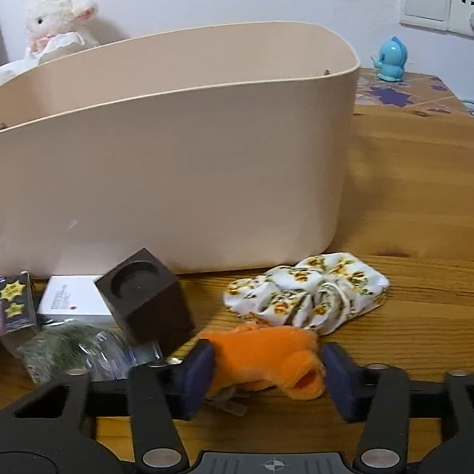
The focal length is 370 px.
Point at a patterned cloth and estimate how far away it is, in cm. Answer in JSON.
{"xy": [324, 291], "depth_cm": 18.1}
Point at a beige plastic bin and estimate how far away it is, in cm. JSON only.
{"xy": [200, 146], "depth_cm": 15.0}
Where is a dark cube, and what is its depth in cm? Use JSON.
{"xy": [145, 298], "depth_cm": 15.4}
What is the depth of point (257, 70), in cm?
29.7
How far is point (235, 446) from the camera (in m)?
0.146
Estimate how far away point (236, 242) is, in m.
0.195
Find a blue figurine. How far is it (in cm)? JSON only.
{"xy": [393, 57], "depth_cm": 46.5}
